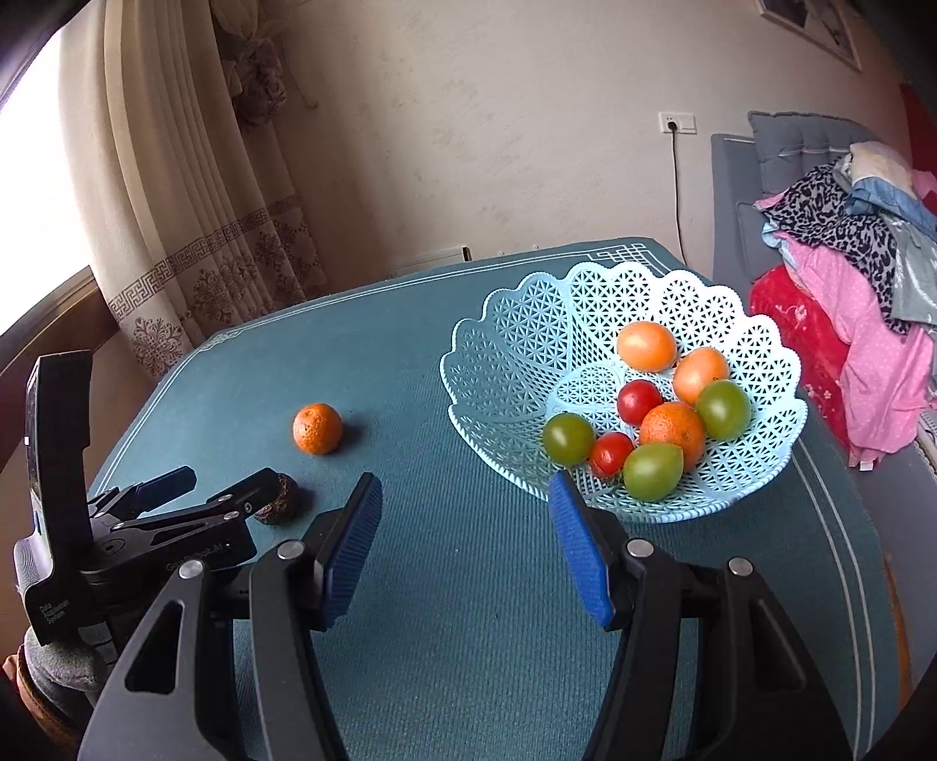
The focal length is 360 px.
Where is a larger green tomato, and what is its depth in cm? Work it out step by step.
Position in the image: (567, 437)
Edge pixels: (556, 415), (580, 462)
Size in pixels = sqrt((580 - 556)**2 + (462 - 415)**2) = 53 px
True size ~ 2.9 cm
Distance = focal length * true size / size in pixels = 360 * 2.9 / 53 = 19.7 cm
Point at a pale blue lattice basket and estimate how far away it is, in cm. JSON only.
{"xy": [538, 355], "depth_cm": 26.2}
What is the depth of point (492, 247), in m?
1.36
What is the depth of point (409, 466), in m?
0.23
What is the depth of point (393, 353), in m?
0.35
